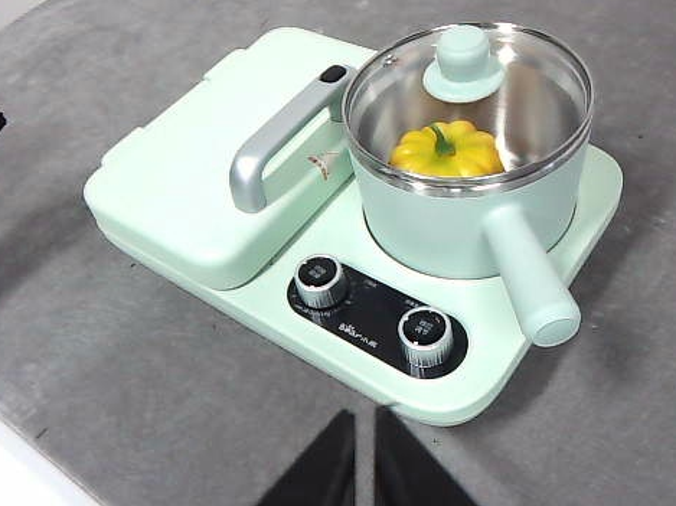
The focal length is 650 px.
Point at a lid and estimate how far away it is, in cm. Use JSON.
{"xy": [505, 78], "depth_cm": 42.0}
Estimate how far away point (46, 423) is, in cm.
47.9
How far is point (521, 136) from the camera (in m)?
0.44
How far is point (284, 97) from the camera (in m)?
0.53
